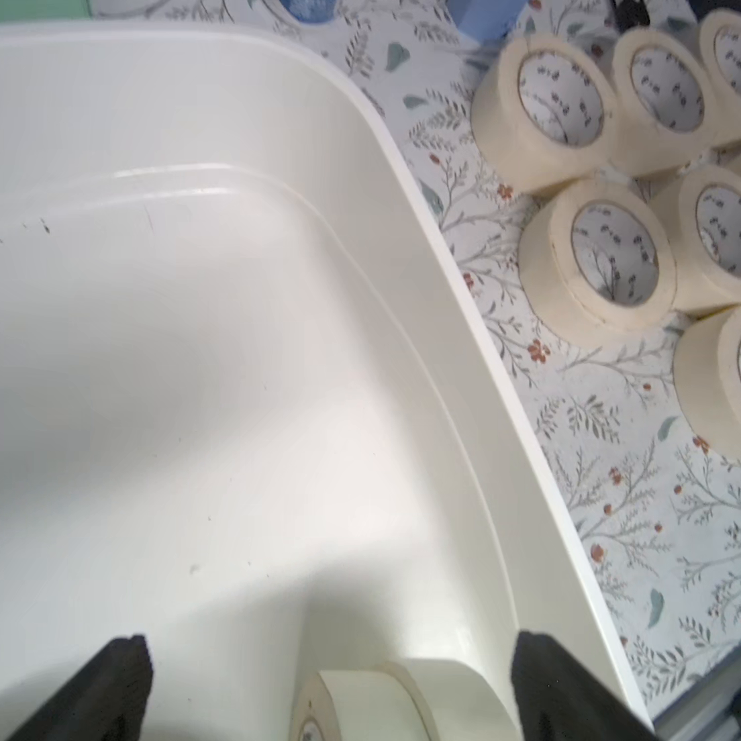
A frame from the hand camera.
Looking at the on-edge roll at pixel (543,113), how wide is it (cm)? 11.8 cm
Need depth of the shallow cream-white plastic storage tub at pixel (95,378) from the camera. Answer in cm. 25.4 cm
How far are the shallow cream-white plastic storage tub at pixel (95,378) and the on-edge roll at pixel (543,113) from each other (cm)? 39.3 cm
